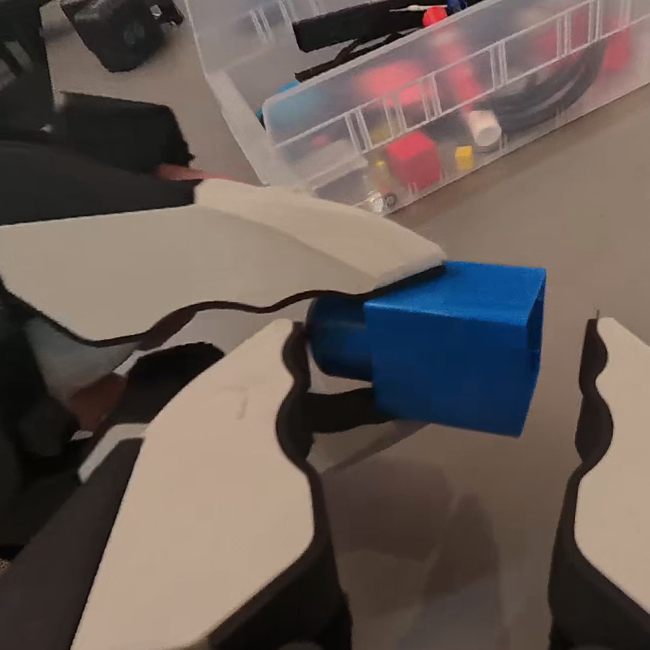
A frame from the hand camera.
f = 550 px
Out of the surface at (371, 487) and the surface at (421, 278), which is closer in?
surface at (421, 278)
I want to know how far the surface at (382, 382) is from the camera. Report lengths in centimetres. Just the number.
13.4
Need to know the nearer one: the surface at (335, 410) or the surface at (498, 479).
surface at (335, 410)
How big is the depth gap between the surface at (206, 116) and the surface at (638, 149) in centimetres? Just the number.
23.4
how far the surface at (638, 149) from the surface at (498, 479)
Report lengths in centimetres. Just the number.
24.3
